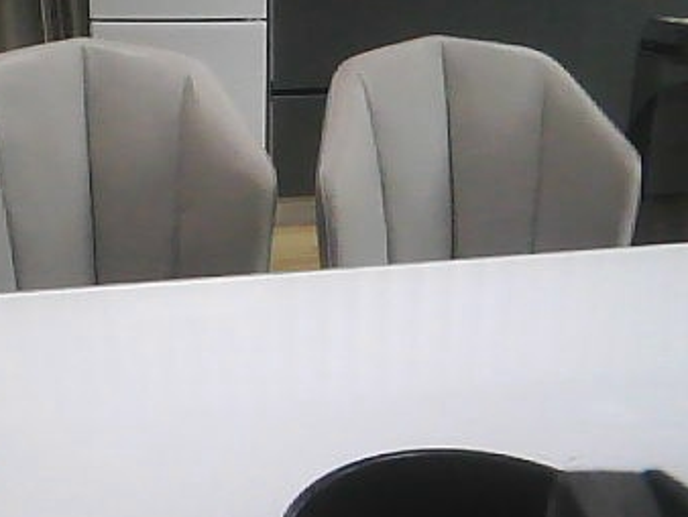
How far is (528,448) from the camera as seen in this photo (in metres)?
0.685

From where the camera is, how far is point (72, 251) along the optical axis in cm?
137.5

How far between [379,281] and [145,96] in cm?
56.6

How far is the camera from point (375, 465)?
0.490 meters

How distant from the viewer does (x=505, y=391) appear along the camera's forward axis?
765 millimetres

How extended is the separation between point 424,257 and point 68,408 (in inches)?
33.30

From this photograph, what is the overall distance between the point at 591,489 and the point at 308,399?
0.632 meters

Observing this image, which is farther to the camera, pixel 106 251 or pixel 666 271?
pixel 106 251

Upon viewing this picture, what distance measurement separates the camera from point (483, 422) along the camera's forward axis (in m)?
0.720

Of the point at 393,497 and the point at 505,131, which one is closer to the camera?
the point at 393,497

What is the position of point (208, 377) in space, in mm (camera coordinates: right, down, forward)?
(-105, 93, 769)

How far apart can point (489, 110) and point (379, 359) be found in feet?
2.504

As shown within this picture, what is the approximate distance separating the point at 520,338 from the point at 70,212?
0.745 m

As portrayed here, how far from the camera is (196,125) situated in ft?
4.471

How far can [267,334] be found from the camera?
0.847 m

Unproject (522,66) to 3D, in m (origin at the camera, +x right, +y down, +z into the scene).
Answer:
(0.259, -0.281, 1.501)

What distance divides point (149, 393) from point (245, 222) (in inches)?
24.55

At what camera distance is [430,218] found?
4.880ft

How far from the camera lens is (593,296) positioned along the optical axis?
95.5 cm

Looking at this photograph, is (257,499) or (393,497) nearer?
(393,497)

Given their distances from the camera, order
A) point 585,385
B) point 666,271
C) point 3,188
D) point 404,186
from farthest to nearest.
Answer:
point 404,186 → point 3,188 → point 666,271 → point 585,385

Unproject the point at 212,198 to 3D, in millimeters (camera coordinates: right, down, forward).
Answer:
(-179, -82, 1357)

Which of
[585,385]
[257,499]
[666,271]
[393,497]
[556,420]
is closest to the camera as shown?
[393,497]
